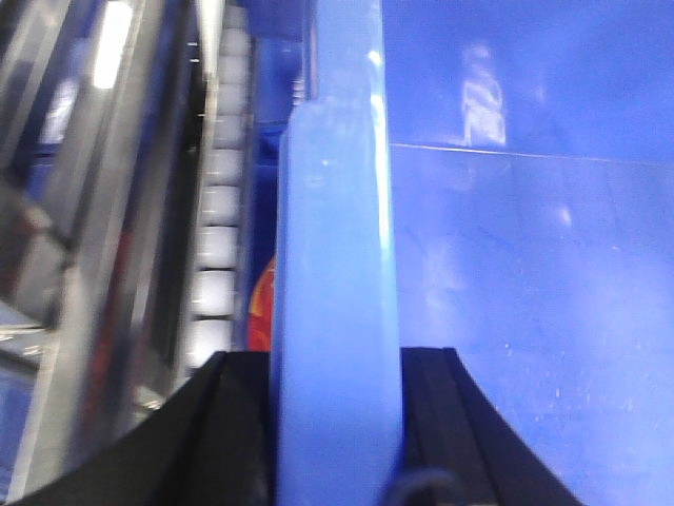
Input: Could you estimate how far pixel (x=427, y=470) is from the camera in cm? Digits only.
Output: 7.5
Input: What's the camera's distance to pixel (x=369, y=410) in cm? Digits only.
Output: 8.1
Input: Pixel (x=230, y=415) — depth in cm? Digits only.
Output: 8.5
Input: closer one? pixel (x=360, y=203) / pixel (x=649, y=279)
Output: pixel (x=360, y=203)
